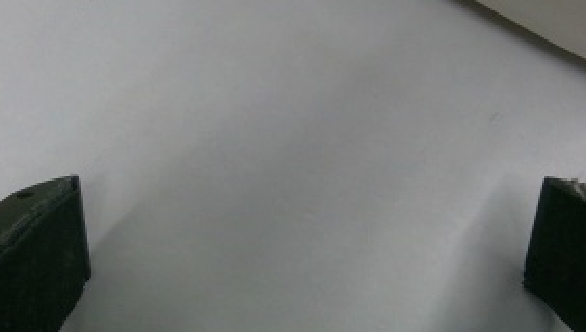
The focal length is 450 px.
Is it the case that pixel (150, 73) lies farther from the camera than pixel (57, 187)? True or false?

true

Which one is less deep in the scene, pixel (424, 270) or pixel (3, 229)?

Depth-wise, of pixel (424, 270) and pixel (3, 229), the nearer is pixel (3, 229).

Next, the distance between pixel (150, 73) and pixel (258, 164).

The distance from pixel (150, 73) to pixel (258, 164) is 1.5 inches.

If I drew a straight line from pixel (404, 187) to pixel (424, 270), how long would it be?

The segment joining pixel (404, 187) and pixel (424, 270) has a length of 0.8 inches.

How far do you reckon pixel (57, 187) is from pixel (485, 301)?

A string stretched from pixel (57, 187) to pixel (485, 301) would measure 3.5 inches.

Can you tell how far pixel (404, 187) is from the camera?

Pixel (404, 187) lies at roughly 4.2 inches from the camera.

